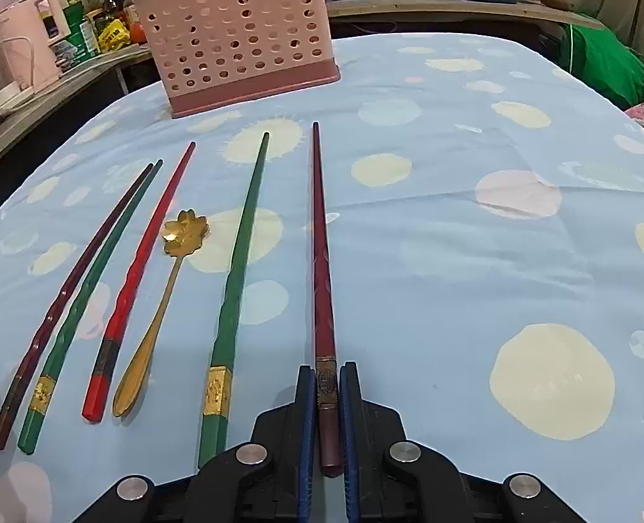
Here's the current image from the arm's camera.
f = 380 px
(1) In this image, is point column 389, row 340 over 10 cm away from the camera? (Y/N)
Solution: Y
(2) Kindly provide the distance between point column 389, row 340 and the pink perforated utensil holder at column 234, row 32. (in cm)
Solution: Close to 33.0 cm.
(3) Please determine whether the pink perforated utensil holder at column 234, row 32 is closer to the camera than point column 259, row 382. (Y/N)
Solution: N
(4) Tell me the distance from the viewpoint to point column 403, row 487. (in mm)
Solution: 65 mm from the camera.
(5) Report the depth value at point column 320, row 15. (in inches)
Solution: Looks like 12.5 in.
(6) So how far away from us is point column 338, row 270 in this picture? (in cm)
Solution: Depth: 16.6 cm.
